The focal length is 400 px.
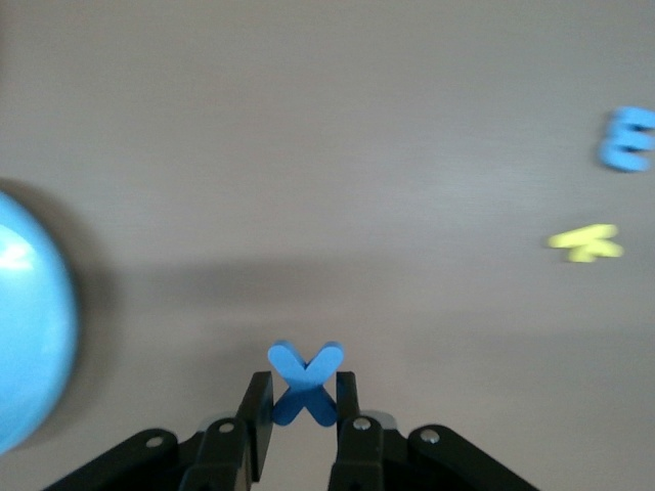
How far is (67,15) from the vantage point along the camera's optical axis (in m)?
0.264

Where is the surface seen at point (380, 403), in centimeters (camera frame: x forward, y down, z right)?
(26.2, 10.4, 3.3)

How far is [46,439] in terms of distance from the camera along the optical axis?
27.6 cm

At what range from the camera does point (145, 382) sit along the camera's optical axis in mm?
271

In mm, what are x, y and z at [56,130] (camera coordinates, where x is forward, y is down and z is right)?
(268, -80, -187)

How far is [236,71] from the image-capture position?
259 mm

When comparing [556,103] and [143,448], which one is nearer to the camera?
[143,448]

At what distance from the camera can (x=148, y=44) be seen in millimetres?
261

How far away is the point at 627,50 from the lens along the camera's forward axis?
24.7 cm

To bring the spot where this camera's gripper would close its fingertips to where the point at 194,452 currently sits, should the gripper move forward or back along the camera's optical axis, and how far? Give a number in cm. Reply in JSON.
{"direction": "back", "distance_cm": 5.3}

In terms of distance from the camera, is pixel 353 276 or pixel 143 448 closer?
pixel 143 448

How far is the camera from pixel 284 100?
0.258 m

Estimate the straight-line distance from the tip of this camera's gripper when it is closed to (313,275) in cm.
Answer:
10.7

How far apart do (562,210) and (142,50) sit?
11.61 inches

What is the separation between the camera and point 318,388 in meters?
0.147

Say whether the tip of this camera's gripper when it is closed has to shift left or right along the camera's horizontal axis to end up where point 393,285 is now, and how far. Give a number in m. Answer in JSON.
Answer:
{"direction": "right", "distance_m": 0.052}

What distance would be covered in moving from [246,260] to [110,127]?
0.129 m

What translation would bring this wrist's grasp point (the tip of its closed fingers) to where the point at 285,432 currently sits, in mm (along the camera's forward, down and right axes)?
(101, 65, -19)

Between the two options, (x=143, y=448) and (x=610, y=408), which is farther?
(x=610, y=408)

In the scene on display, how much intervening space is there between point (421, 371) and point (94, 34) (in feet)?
1.028

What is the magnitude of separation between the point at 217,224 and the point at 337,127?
0.102 meters

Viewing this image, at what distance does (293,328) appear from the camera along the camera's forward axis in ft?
0.864

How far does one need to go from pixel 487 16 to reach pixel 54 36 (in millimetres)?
286

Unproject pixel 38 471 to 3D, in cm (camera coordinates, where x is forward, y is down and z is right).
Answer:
(27.7, 15.8, -20.5)

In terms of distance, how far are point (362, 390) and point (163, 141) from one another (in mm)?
213
